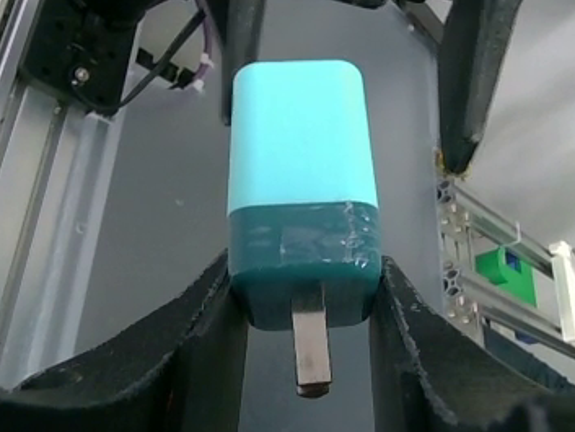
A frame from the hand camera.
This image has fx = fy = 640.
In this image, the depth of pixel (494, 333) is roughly 774 mm.
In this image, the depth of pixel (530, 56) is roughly 1002 mm.
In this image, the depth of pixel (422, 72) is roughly 852 mm.
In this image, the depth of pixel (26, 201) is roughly 405 mm.
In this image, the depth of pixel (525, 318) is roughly 793 mm.
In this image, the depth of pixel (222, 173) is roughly 527 mm.
